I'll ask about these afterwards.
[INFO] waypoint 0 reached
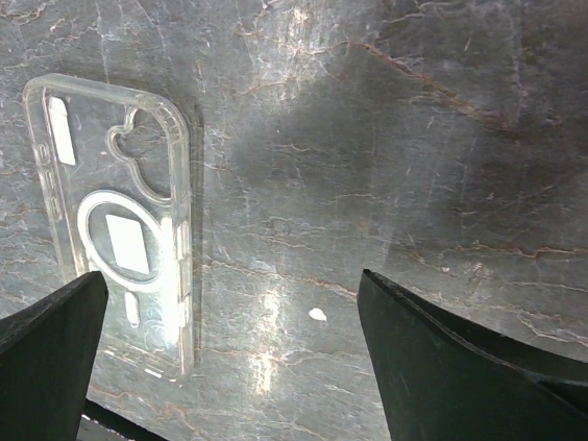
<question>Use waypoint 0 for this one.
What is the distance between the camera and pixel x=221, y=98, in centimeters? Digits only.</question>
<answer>15.6</answer>
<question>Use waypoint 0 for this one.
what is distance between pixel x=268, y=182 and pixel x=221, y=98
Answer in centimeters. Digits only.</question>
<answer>3.4</answer>
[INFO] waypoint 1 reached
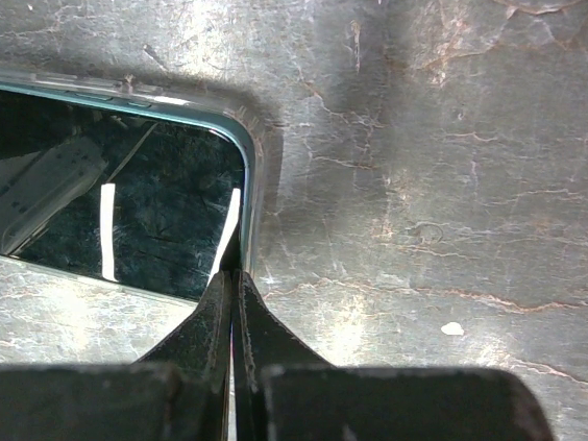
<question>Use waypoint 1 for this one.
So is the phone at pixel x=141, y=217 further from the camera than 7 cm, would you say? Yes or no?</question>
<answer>yes</answer>
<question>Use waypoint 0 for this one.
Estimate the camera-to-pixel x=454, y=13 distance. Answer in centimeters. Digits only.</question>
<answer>12.2</answer>
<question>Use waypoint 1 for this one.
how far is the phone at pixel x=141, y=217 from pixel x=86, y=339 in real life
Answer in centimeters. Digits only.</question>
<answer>8.6</answer>
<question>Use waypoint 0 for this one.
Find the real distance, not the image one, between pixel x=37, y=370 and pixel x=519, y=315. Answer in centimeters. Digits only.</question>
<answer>14.5</answer>
